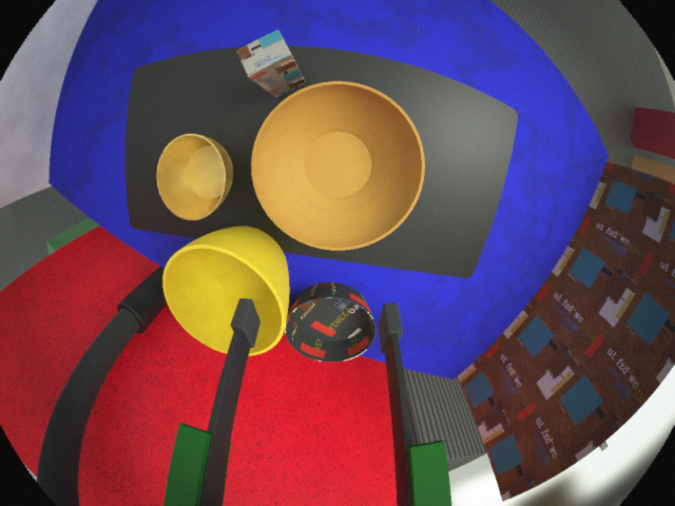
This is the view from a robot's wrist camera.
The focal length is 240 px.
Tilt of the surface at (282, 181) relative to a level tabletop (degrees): 44 degrees
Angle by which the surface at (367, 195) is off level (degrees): 38 degrees
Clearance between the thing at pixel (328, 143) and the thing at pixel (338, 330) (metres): 0.074 m
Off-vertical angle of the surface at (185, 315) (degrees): 4 degrees
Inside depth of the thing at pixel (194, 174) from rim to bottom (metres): 0.050 m
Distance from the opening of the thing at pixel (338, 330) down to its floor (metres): 0.043 m
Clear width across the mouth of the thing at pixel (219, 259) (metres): 0.150 m
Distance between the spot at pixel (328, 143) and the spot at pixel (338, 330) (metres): 0.288 m
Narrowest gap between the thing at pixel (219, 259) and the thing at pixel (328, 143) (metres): 0.030 m
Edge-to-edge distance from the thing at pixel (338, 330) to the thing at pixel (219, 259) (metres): 0.012 m
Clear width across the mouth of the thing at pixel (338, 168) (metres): 0.171 m
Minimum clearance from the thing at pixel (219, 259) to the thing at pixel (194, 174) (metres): 0.020 m
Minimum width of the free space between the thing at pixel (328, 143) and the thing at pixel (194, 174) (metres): 0.034 m
